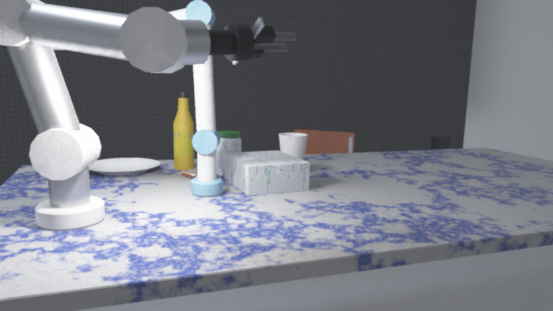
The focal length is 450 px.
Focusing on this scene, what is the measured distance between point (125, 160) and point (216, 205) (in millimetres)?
550

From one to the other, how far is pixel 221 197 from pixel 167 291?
43.0cm

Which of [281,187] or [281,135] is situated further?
[281,135]

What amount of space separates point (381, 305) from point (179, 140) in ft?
5.35

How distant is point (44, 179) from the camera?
3.887 ft

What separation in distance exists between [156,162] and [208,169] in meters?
0.37

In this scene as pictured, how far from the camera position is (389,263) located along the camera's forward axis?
0.74 meters

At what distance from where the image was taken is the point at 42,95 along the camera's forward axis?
77.9 cm

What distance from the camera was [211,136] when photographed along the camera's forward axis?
102.1 centimetres

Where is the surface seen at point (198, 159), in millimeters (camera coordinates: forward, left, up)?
(1049, 184, -9)

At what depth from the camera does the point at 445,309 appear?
2.39 metres

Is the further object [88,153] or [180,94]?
[180,94]

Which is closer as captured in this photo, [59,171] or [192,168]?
[59,171]

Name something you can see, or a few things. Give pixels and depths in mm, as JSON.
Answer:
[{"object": "box", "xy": [266, 172], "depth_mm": 1072}, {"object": "bottle", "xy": [183, 136], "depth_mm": 1319}, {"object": "plate", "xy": [123, 166], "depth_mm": 1357}]

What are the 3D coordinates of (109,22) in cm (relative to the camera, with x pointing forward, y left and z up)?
(67.5, 25.3, 20.1)

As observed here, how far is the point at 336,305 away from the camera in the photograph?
7.879 ft

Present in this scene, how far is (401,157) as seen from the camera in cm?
164.4

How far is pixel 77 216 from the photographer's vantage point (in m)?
0.80
